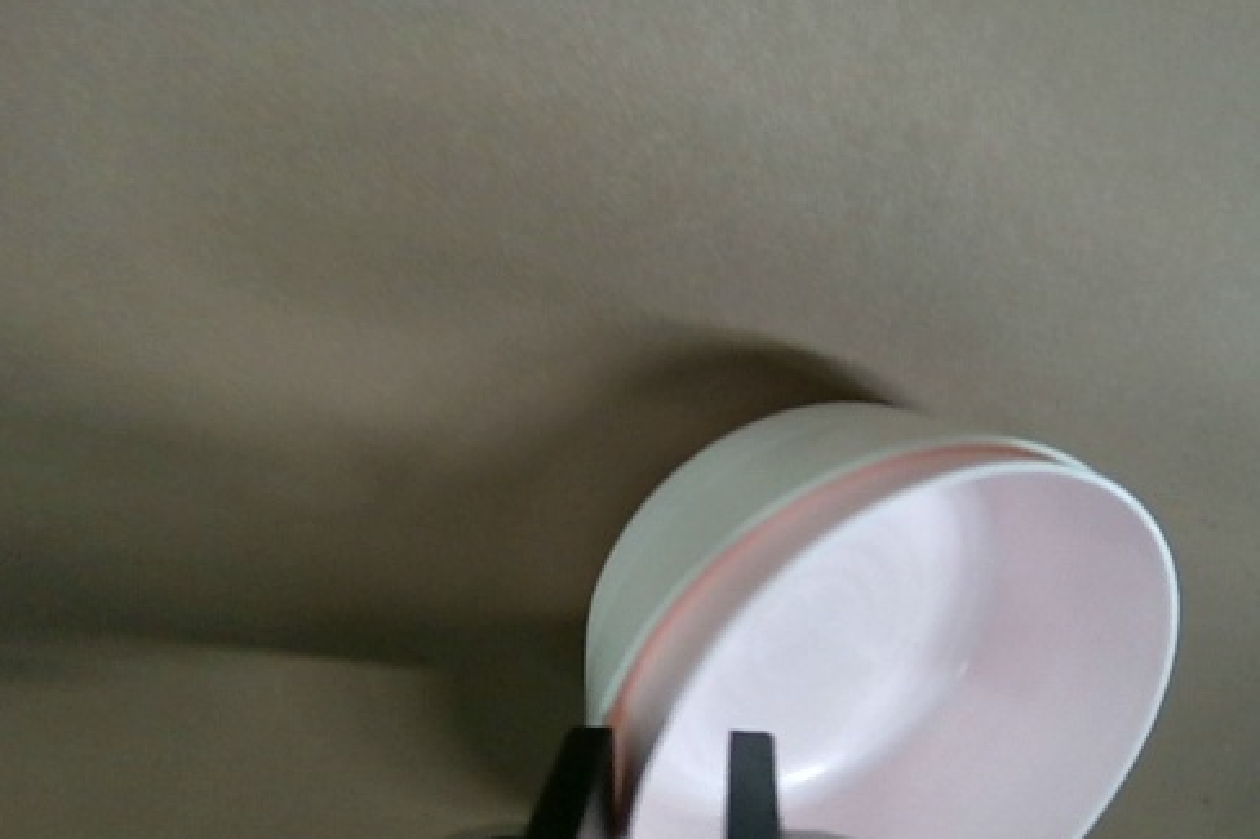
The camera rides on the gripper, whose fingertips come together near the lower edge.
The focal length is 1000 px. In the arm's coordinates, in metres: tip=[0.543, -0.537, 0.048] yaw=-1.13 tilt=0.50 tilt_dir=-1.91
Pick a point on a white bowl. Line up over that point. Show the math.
White bowl: pixel (711, 517)
Going straight down, the gripper lands at: (594, 661)
Error right in the picture ≈ 0.016 m
Error up in the picture ≈ 0.046 m
Picture right, in the arm's axes = (cos(yaw), sin(yaw)) = (cos(-1.13), sin(-1.13)) = (0.427, -0.904)
Picture up, in the arm's axes = (-sin(yaw), cos(yaw)) = (0.904, 0.427)
Move = error right × picture right + error up × picture up = 0.016 × (0.427, -0.904) + 0.046 × (0.904, 0.427) = (0.048, 0.005) m
Target = tip + move = (0.543, -0.537) + (0.048, 0.005) = (0.591, -0.532) m
Distance to move = √(0.048² + 0.005²) = 0.048 m
Lined up before moving (within 0.02 m)? 0.048 ≥ 0.02, so no
